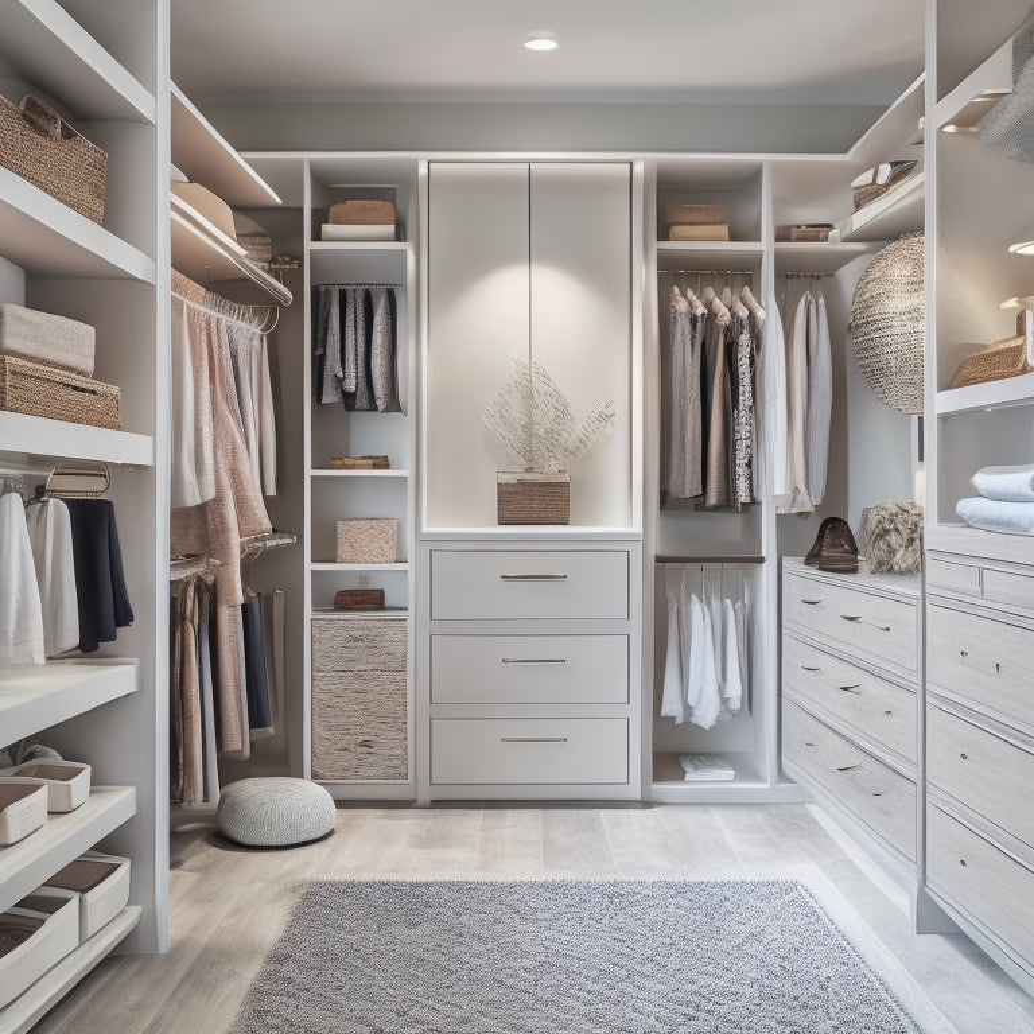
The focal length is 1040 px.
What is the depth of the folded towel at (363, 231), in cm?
396.3
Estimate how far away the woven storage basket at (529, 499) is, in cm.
394.5
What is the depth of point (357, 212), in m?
3.98
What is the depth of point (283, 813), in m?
3.41
